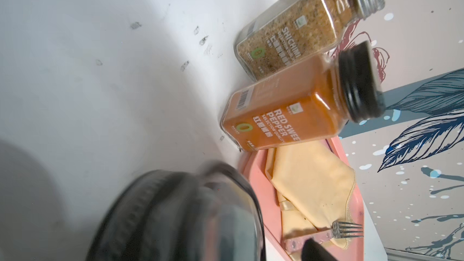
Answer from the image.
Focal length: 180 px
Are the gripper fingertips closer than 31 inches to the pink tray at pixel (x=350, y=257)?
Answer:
yep
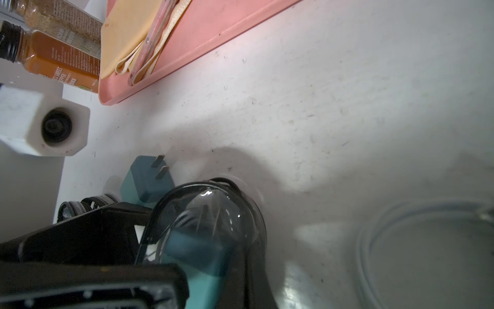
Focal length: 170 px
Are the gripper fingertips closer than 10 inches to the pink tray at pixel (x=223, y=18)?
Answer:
yep
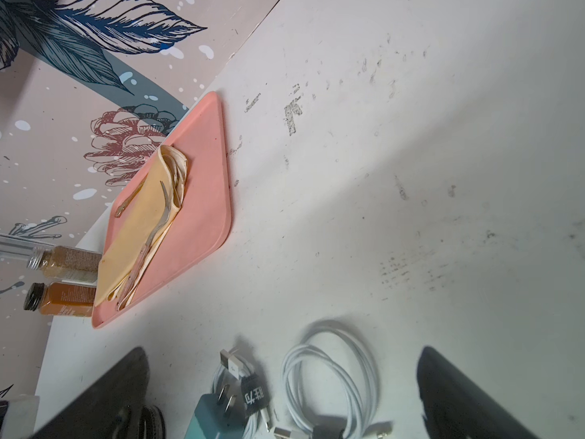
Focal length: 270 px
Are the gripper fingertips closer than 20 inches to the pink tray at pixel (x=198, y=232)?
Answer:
yep
